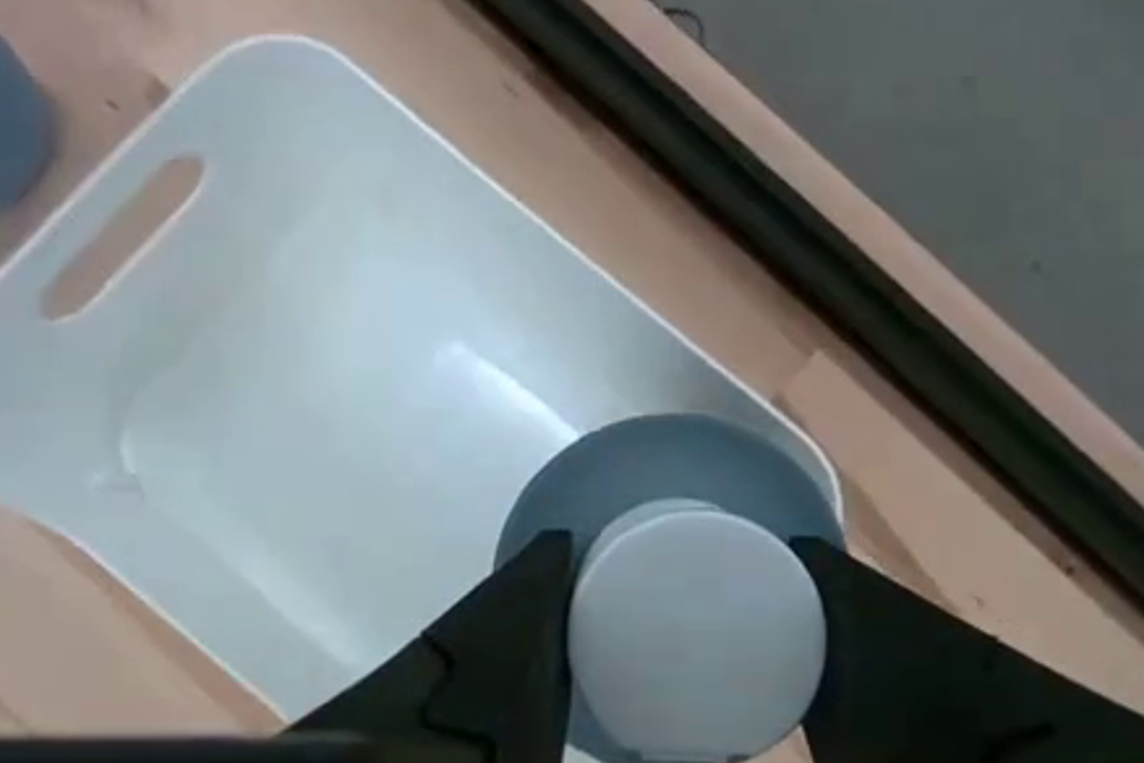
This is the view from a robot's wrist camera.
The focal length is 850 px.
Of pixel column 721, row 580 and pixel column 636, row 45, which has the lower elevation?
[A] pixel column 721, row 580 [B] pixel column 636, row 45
B

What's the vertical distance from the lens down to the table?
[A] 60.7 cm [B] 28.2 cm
B

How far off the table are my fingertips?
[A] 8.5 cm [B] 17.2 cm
B

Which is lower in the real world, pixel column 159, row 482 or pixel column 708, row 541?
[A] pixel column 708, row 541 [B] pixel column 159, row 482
B

